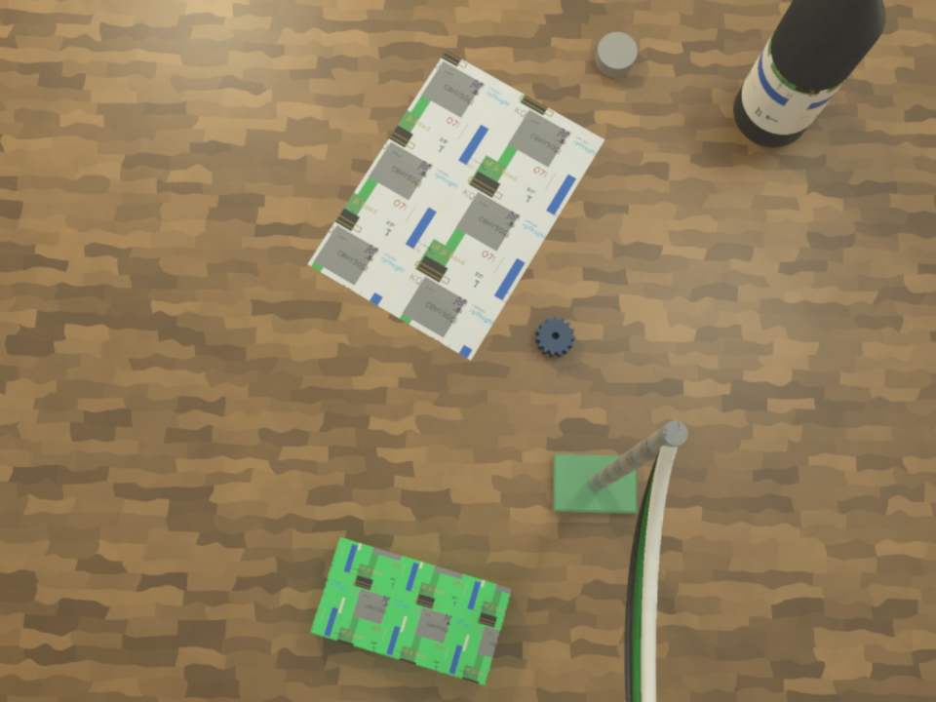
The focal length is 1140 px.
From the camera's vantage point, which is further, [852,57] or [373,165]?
[373,165]

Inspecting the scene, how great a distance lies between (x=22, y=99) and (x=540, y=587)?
794mm

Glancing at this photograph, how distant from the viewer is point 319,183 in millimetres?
1279

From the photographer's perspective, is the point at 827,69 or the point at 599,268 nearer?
the point at 827,69

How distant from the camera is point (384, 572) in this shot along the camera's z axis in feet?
3.803

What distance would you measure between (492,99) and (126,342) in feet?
1.610

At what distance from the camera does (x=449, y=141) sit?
129.1cm

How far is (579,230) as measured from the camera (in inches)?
50.11

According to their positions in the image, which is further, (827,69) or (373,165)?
(373,165)

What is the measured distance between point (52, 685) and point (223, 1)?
2.548 feet

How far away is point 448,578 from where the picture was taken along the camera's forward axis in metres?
1.159

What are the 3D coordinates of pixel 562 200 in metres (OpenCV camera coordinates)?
(0.106, -0.169, 1.279)

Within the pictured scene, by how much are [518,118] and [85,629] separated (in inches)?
28.53

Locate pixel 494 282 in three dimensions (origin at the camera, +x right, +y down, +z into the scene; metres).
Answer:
(0.030, -0.076, 1.260)

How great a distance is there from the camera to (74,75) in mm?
1300

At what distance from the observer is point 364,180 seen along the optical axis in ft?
4.200

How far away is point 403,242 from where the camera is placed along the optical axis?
4.157ft
